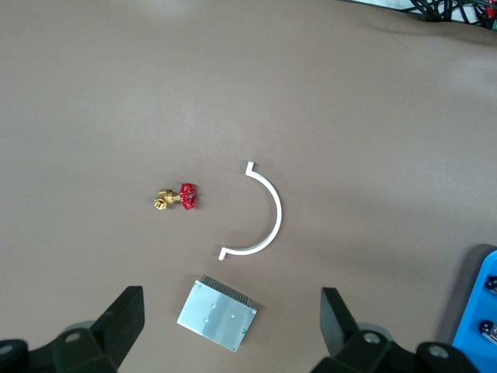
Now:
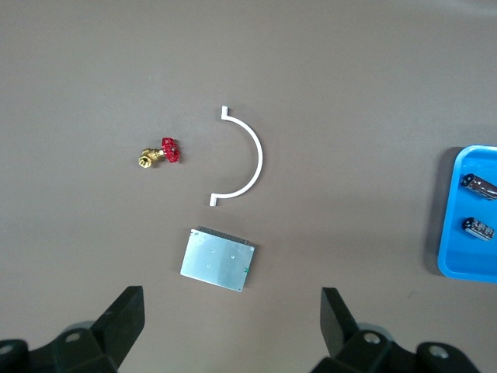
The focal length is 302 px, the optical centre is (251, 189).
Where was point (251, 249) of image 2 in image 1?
[253, 311]
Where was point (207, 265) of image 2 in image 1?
[206, 319]
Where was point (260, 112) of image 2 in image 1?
[286, 172]
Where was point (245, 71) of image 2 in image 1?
[278, 128]
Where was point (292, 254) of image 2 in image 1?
[294, 321]
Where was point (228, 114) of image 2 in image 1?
[253, 169]
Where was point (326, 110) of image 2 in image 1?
[355, 182]
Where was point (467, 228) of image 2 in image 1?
[485, 332]
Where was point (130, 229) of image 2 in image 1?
[134, 265]
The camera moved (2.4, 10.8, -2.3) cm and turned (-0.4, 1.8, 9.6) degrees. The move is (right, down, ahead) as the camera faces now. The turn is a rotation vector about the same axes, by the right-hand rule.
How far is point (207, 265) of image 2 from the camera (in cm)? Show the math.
Same point in image 1: (206, 319)
Lens distortion: small
Corrected for the turn = (206, 319) rotated by (0.4, -1.8, -9.6) degrees = (219, 324)
Disparity in y = 324 - 265 = 59 px
Pixels from centre = 324 - 189 = 135 px
Depth = (focal length · move down - pixels from centre · move ahead) / disparity = (302 · 10.8 - 135 · (-2.3)) / 59 = (3261.6 - (-310.5)) / 59 = 3572.1 / 59 = 60.5 cm
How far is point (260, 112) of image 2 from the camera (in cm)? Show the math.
Same point in image 1: (286, 172)
Lens distortion: small
Corrected for the turn = (286, 172) rotated by (0.4, -1.8, -9.6) degrees = (273, 165)
Disparity in y = 165 - 112 = 53 px
Pixels from centre = 165 - 189 = -24 px
Depth = (focal length · move down - pixels from centre · move ahead) / disparity = (302 · 10.8 - (-24) · (-2.3)) / 53 = (3261.6 - 55.2) / 53 = 3206.4 / 53 = 60.5 cm
